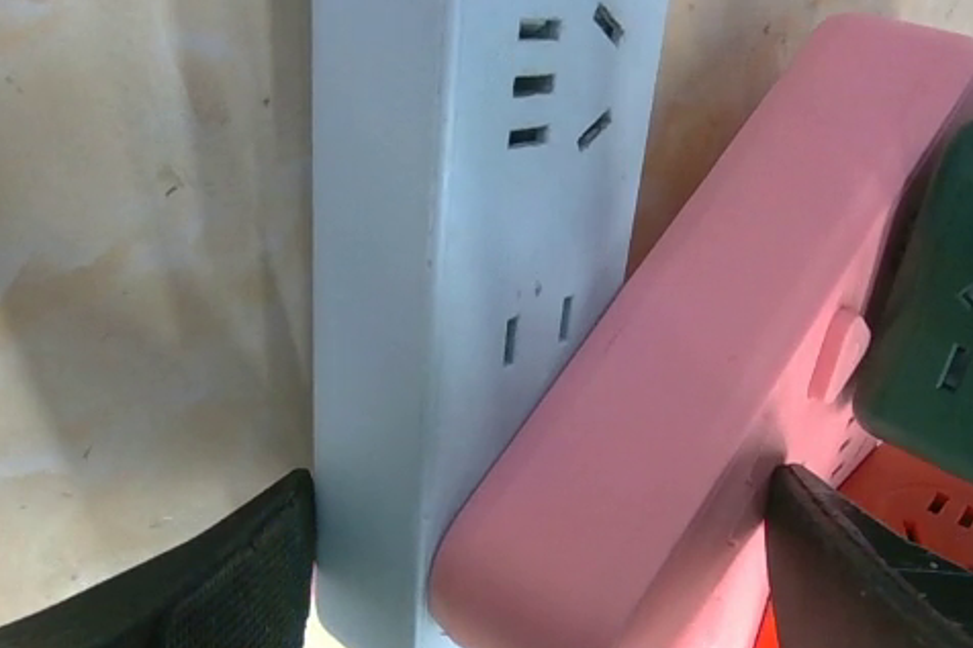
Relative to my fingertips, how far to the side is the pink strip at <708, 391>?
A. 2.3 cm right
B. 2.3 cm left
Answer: A
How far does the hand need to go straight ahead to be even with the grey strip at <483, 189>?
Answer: 0.6 cm
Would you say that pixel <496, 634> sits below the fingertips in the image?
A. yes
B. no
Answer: A
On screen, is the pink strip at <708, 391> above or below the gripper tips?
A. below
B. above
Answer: B
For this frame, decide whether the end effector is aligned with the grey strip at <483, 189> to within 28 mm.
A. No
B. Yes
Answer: A
